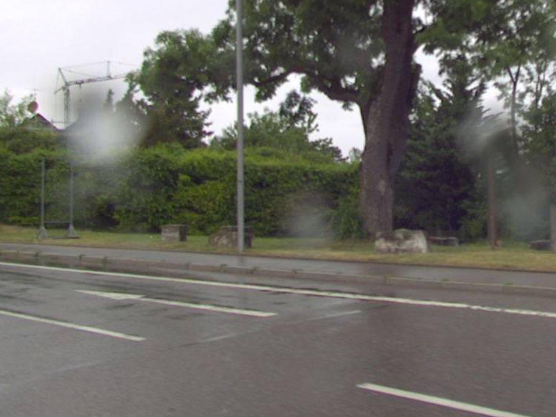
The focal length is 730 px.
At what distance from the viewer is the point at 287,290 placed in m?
11.3

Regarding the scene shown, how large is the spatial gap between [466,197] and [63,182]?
75.9ft

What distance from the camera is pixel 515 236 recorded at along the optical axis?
35.6m

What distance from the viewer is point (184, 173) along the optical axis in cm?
3248

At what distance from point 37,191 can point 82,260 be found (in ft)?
43.6

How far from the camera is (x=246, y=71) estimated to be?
20080 millimetres

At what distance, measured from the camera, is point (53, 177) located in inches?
1208

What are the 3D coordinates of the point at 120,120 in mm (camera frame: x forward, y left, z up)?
(34140, 6912, 3888)

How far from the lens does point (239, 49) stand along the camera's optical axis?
19313mm

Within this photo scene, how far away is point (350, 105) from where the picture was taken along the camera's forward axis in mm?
21727

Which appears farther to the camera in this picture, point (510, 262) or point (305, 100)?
point (305, 100)

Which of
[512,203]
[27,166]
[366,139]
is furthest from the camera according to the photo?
[512,203]

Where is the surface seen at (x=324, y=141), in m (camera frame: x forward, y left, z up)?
(44.23, -2.87, 3.94)

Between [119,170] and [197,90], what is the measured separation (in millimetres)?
12110

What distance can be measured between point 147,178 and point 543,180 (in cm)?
1841

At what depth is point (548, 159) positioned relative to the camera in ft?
115

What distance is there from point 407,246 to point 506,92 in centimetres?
3032

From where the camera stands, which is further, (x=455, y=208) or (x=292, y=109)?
(x=455, y=208)

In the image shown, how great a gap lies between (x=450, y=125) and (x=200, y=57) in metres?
24.0

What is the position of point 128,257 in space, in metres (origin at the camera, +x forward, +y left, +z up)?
(18.00, 3.46, -1.10)

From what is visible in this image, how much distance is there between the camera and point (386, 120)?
58.9 feet

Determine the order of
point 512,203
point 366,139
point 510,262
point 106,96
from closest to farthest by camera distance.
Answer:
point 510,262 < point 366,139 < point 106,96 < point 512,203

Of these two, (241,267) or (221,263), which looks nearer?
(241,267)
